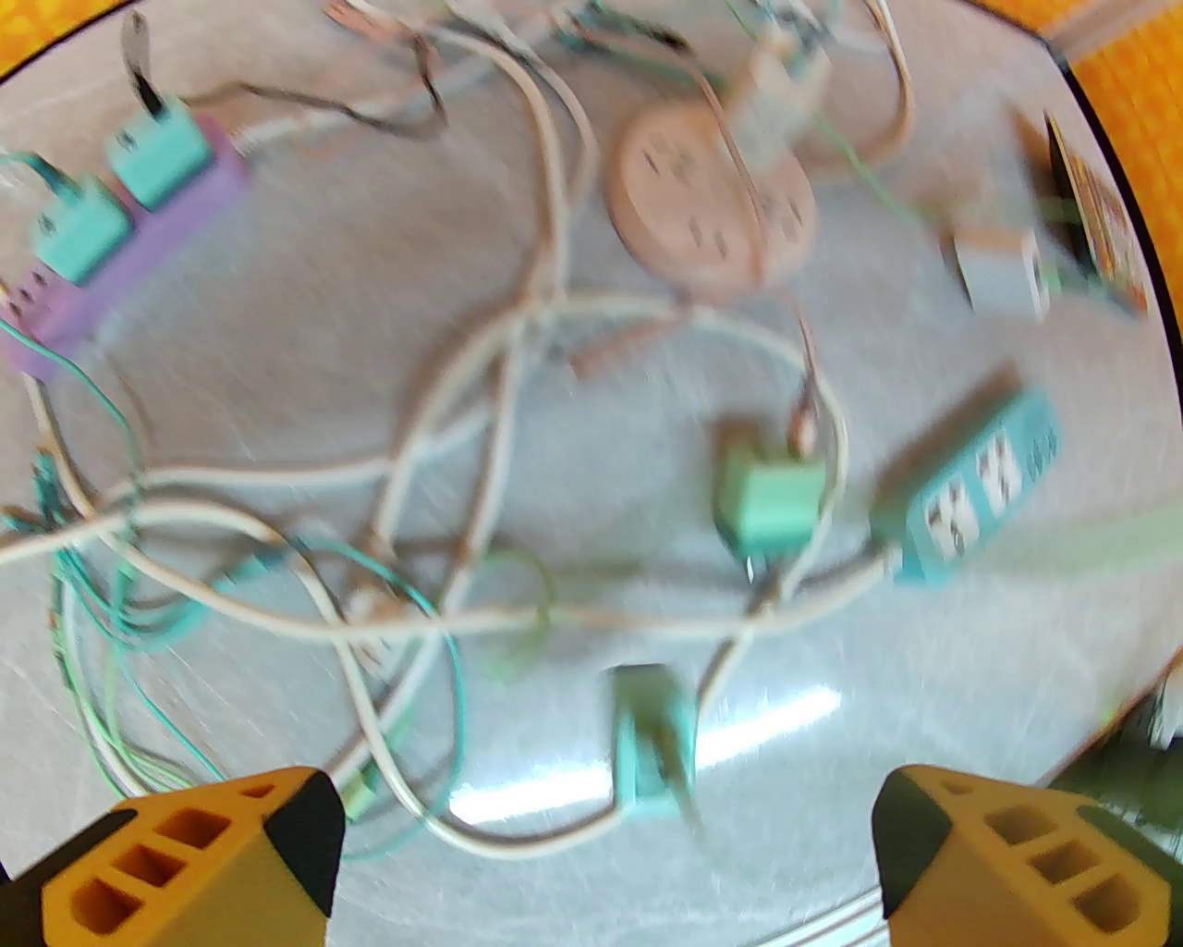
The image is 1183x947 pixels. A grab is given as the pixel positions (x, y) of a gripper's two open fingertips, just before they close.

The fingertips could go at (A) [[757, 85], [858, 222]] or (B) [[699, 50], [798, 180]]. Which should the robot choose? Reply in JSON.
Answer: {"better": "B", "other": "finger_hits_object"}

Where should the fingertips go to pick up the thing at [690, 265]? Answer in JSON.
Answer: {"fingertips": [[722, 55], [801, 151]]}

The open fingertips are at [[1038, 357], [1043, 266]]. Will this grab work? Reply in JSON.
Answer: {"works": false, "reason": "misses"}

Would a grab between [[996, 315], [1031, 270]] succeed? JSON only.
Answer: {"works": true}

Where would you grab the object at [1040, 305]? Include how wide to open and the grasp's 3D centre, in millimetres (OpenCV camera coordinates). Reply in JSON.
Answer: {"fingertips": [[994, 224], [1012, 326]], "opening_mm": 70, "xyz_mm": [252, -135, 295]}

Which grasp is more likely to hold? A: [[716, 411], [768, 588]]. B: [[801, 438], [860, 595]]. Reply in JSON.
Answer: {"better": "A", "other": "finger_hits_object"}

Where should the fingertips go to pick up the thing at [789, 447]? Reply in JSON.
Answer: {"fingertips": [[667, 473], [833, 472]]}

